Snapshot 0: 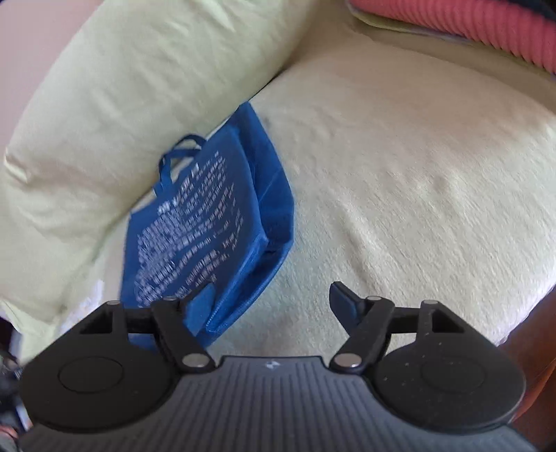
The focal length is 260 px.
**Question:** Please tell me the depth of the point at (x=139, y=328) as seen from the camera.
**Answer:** 78 millimetres

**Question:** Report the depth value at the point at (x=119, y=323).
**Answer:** 69 millimetres

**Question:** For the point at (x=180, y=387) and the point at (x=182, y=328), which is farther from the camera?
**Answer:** The point at (x=182, y=328)

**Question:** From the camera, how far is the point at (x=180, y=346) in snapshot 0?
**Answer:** 62 millimetres

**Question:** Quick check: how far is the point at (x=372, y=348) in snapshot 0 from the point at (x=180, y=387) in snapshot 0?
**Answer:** 50 millimetres

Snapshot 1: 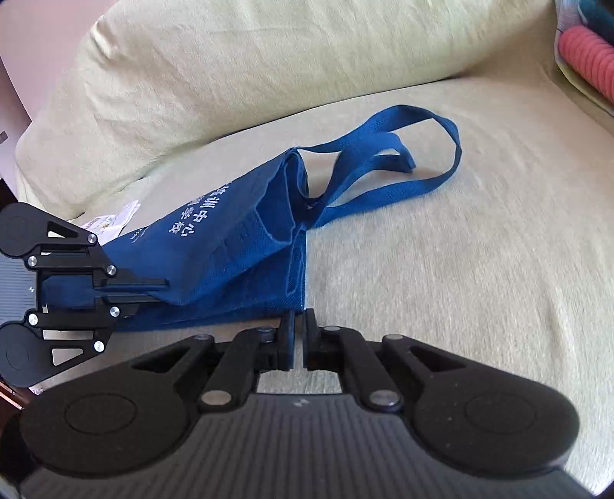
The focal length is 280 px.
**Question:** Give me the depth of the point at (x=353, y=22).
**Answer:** 366 millimetres

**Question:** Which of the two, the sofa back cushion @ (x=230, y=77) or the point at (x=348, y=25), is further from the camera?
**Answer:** The sofa back cushion @ (x=230, y=77)

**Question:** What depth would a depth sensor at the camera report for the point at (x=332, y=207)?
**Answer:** 214 millimetres

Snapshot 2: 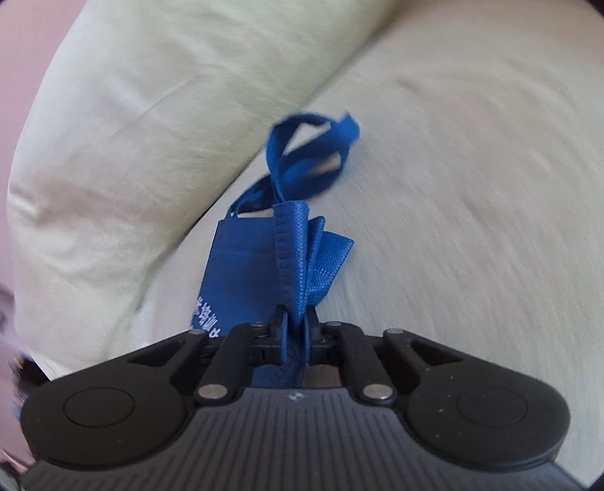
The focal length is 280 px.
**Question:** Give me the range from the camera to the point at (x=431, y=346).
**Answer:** 74 millimetres

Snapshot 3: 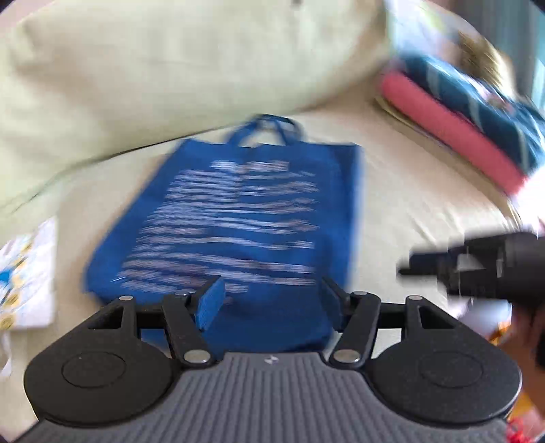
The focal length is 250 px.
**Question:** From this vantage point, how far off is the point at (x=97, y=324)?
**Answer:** 69 millimetres

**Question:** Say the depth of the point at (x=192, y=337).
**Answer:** 69 millimetres

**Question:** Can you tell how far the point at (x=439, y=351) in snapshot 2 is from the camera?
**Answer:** 70 millimetres

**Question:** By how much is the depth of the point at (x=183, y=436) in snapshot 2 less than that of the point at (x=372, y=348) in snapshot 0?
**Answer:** 21 millimetres

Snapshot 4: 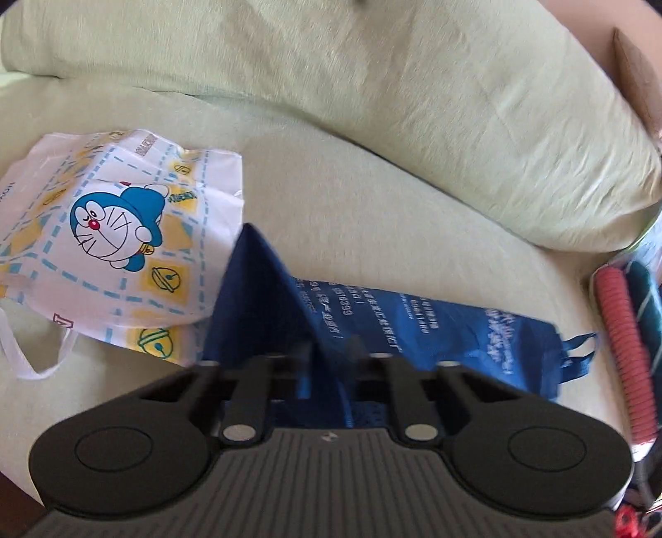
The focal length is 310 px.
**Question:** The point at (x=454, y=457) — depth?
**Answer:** 51 millimetres

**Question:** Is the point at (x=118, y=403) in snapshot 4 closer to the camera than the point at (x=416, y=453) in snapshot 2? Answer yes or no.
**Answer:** No

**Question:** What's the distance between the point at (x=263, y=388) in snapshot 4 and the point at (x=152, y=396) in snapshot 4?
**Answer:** 34 millimetres

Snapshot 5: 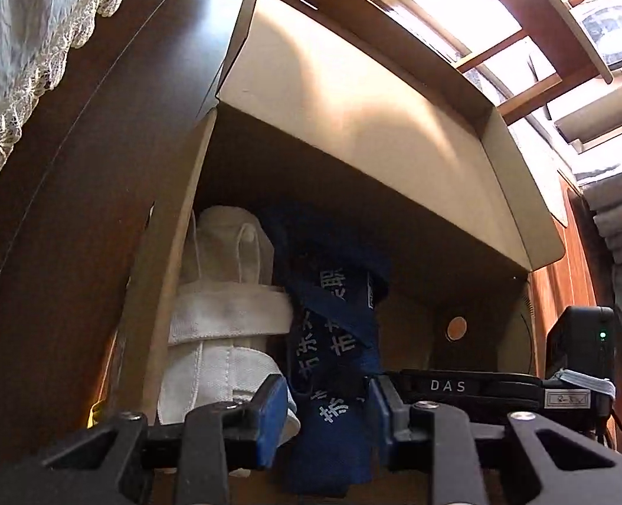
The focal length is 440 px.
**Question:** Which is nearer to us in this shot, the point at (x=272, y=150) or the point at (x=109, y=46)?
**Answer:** The point at (x=272, y=150)

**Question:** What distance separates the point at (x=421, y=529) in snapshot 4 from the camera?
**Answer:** 36 millimetres

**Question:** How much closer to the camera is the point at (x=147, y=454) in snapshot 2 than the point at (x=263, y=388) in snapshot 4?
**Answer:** 46 millimetres

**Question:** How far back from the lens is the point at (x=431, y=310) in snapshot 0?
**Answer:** 78 millimetres

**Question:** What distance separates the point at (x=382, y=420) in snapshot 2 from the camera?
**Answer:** 46 millimetres

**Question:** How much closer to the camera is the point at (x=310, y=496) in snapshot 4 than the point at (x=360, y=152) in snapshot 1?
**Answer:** 140 millimetres

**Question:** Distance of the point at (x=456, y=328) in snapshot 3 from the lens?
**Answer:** 63 millimetres

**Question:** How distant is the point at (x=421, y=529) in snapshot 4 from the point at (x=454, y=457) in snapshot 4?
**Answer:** 19 millimetres

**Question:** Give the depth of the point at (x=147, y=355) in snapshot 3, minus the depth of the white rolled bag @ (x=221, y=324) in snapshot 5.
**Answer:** -167 millimetres

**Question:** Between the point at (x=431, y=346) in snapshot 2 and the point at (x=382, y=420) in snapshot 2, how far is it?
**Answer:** 37 millimetres

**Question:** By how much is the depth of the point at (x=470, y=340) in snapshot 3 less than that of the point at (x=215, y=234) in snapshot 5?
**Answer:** 190 millimetres

